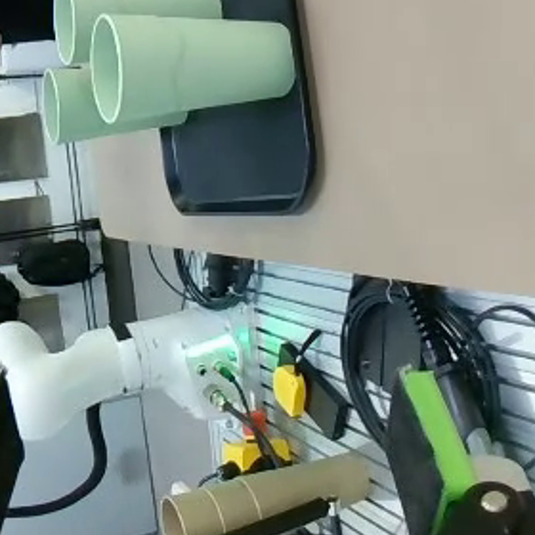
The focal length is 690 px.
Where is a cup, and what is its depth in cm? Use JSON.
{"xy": [157, 67], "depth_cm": 51.3}
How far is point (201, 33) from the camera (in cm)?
53.3
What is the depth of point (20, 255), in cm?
415.9
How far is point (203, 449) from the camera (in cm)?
365.6
